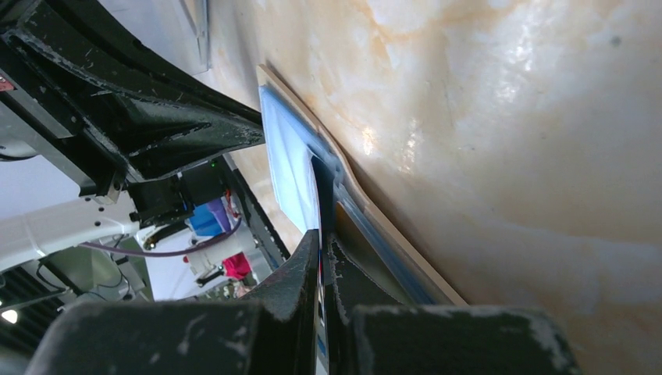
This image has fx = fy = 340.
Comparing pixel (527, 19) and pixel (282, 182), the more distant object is pixel (282, 182).
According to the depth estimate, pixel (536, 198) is 64 mm from the camera.
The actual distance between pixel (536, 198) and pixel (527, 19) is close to 32 mm.
